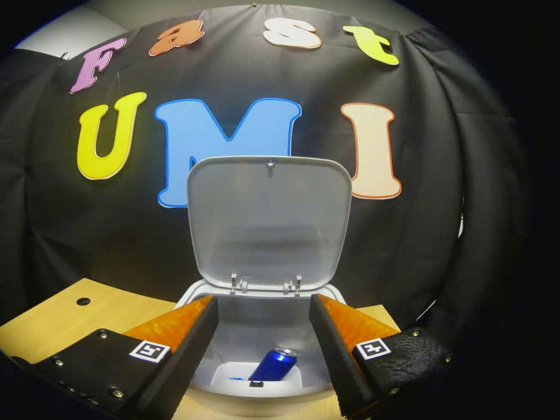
Checking: how far is the spot at (337, 283) from my camera right now?

52.4 centimetres

I want the depth gap: how far behind the spot at (221, 273) is the spot at (387, 128)?

19.7 centimetres

What's the 3D distance the spot at (337, 283) to the spot at (197, 82)?

72.7 centimetres

Between the spot at (397, 246) and the spot at (221, 273), how far is it?

49.8 centimetres

Say the depth of the spot at (197, 82).

39.3 centimetres

From this vantage point, how far off is the spot at (397, 246)?

51.6 centimetres

How far into the scene is the spot at (426, 274), counting from the camera?

52.9 centimetres

